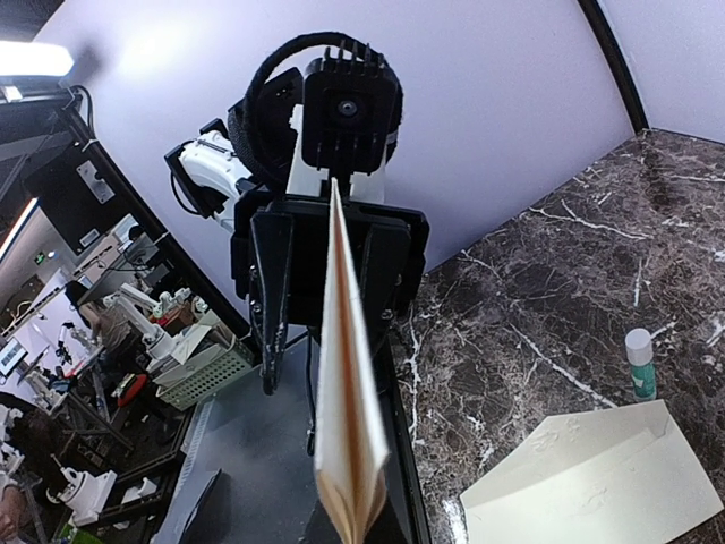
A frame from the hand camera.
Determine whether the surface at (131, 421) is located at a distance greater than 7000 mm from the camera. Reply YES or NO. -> NO.
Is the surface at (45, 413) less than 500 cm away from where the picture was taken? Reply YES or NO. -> YES.
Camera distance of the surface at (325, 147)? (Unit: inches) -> Approximately 6.2 in.
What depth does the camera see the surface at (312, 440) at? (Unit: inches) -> Approximately 21.3 in.
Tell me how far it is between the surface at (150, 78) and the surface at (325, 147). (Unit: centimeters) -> Approximately 66.7 cm.
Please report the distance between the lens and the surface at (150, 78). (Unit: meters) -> Approximately 0.610 m.
